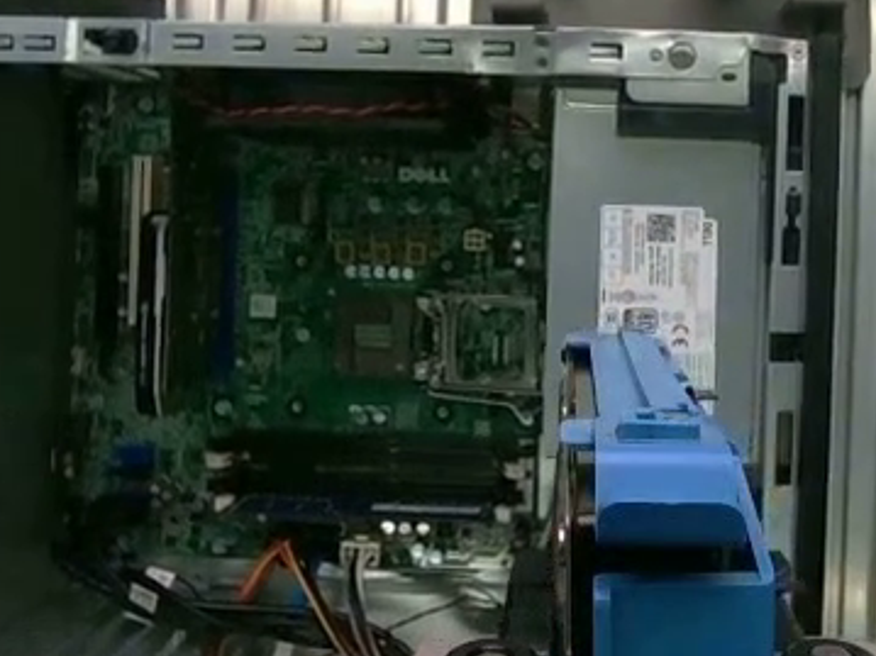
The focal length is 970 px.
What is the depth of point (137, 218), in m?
0.486
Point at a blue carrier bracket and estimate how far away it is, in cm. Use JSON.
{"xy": [686, 576], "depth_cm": 11.7}
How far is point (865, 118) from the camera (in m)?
0.511
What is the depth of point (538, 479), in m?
0.489
